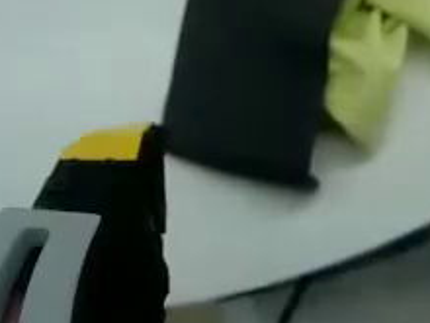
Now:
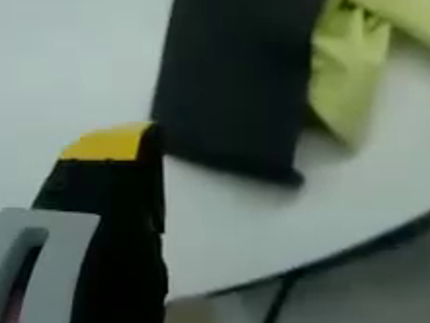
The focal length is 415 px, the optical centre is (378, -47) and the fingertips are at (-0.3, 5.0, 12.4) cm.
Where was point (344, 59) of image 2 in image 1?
[362, 62]
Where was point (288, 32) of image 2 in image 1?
[304, 30]
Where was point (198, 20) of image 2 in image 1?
[212, 20]
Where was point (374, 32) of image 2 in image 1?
[391, 34]
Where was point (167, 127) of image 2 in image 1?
[174, 129]
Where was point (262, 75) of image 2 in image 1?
[278, 77]
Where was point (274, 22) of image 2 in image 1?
[290, 20]
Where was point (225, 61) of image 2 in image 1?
[240, 63]
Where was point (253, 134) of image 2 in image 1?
[268, 137]
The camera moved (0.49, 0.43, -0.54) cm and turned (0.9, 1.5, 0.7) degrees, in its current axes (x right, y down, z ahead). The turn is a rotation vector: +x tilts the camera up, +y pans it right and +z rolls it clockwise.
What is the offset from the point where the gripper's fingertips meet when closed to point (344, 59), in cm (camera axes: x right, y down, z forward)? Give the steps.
Same point in image 1: (362, 62)
Lens distortion: small
With the camera's turn undone = (362, 62) rotated by (-0.9, -1.5, -0.7) degrees = (352, 69)
Parallax in y = 69 - 59 = 10 px
Pixels from centre = 69 - (-47) = 116 px
Depth = (focal length · move down - pixels from centre · move ahead) / parallax = (415 · 0.43 - 116 · (-0.54)) / 10 = (178.45 - (-62.64)) / 10 = 241.09 / 10 = 24.1 cm
Right of the camera = (x - centre x) · depth / focal length = (344 - 378) · 24.1 / 415 = -2.0 cm
Down from the camera = (y - centre y) · depth / focal length = (59 - (-47)) · 24.1 / 415 = 6.2 cm
Offset = (right, down, depth) - fingertips = (-2.0, 6.2, 24.1) - (-0.3, 5.0, 12.4) = (-1.7, 1.2, 11.7) cm
Between the fingers? no
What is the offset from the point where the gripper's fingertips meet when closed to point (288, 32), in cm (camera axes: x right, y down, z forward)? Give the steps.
Same point in image 1: (304, 30)
Lens distortion: small
With the camera's turn undone = (304, 30) rotated by (-0.9, -1.5, -0.7) degrees = (293, 38)
Parallax in y = 38 - 32 = 6 px, too small to triangulate
Depth by eye ≈ 24.9 cm
Right of the camera ≈ -5.6 cm
Down from the camera ≈ 4.8 cm
Offset = (right, down, depth) - fingertips = (-5.6, 4.8, 24.9) - (-0.3, 5.0, 12.4) = (-5.3, -0.2, 12.5) cm
Between the fingers? no
